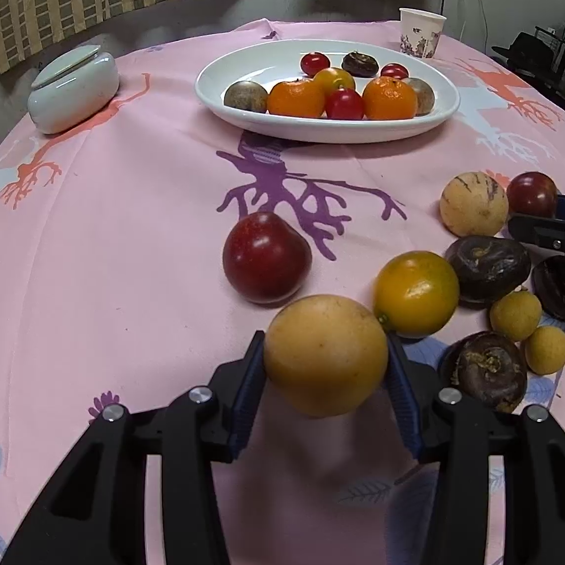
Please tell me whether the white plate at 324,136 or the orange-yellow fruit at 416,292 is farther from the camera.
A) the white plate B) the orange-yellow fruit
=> A
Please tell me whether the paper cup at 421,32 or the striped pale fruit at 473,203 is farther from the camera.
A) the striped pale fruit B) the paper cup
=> B
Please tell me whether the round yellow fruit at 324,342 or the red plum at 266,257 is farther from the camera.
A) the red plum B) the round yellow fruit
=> A
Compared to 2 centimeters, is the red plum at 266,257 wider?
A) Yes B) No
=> A
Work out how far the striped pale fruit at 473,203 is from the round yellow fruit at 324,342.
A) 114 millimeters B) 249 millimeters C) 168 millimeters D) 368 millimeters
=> A
